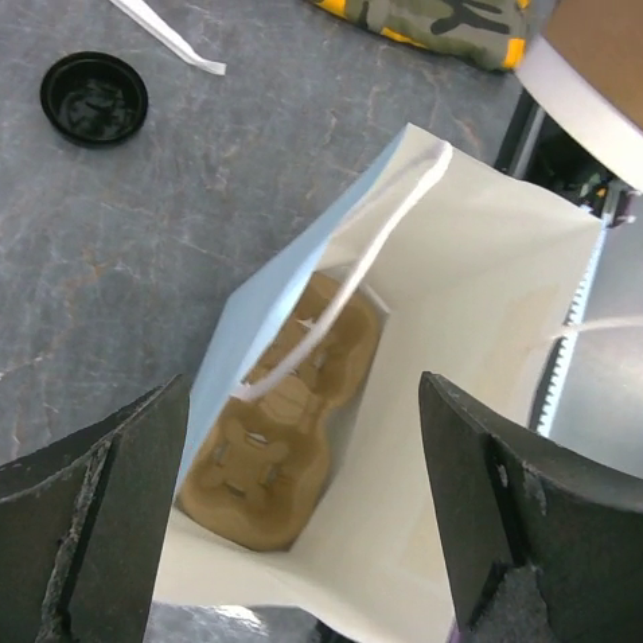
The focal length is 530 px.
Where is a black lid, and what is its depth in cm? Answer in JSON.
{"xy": [92, 92], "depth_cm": 47.7}
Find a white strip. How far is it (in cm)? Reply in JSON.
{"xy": [561, 92], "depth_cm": 14.3}
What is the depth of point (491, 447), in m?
0.10
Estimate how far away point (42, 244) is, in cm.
44.1
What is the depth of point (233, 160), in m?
0.51
